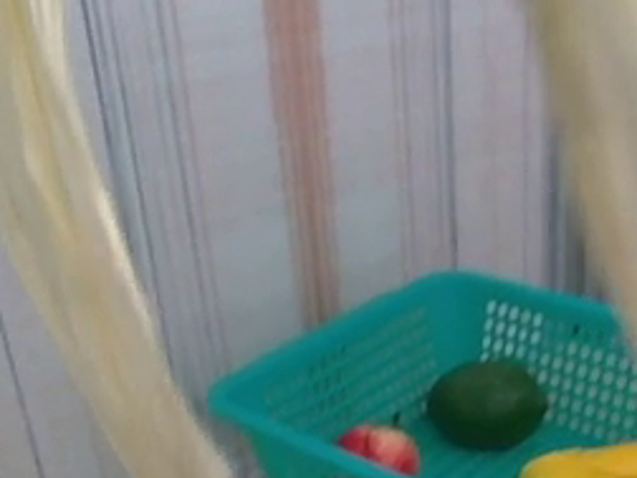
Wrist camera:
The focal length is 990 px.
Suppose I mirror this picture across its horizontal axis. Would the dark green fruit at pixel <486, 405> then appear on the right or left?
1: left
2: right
2
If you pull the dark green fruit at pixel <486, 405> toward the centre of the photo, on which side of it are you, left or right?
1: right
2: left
2
